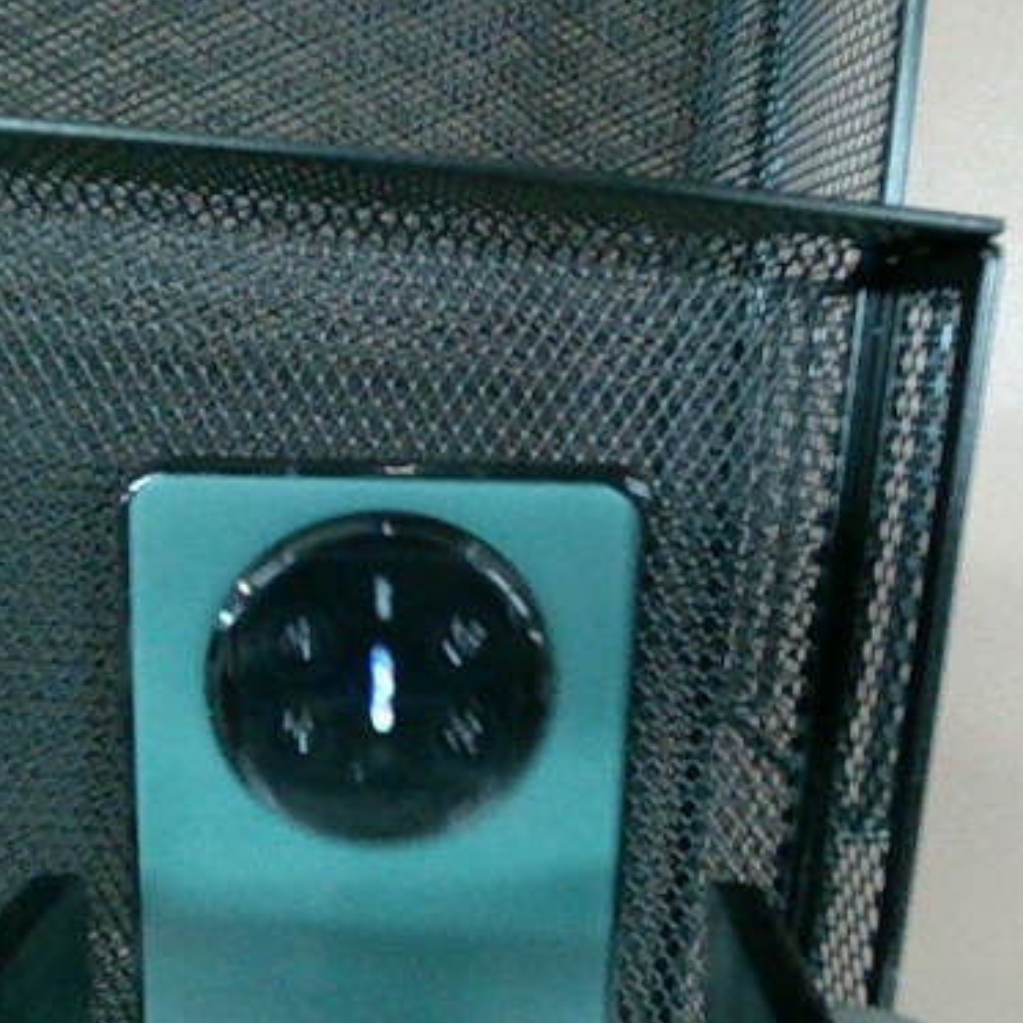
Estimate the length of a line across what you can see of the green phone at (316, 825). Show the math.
Physical span ≈ 6.8 cm
Endpoints: (138, 825), (621, 825)
Span in pixels = 621 − 138 = 483 px
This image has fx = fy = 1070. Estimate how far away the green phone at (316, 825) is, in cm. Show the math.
Depth = focal length × physical span ÷ span in pixels = 1070 × 6.8 ÷ 483 = 15.1 cm
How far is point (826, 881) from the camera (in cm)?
16.4
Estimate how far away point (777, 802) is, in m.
0.179
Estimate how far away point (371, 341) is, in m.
0.275
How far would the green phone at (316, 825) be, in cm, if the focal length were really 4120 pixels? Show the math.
Depth = focal length × physical span ÷ span in pixels = 4120 × 6.8 ÷ 483 = 58.0 cm
